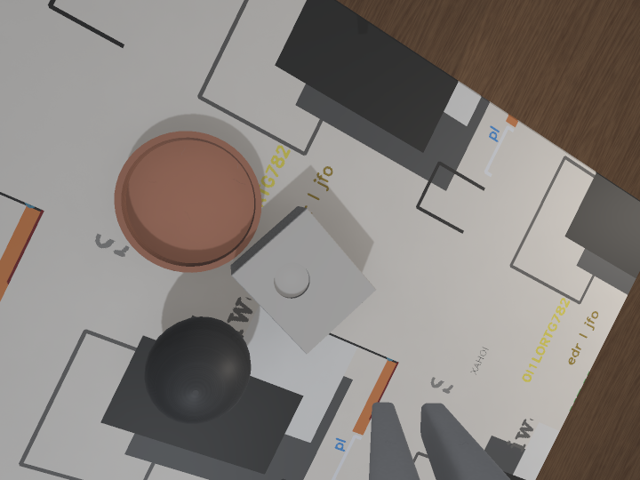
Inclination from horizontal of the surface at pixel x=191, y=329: 70 deg
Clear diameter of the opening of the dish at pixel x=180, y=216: 9 centimetres
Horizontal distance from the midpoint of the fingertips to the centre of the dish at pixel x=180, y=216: 9 centimetres
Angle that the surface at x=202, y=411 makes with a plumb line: 65 deg
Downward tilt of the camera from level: 76 deg
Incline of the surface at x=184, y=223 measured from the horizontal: 0 deg
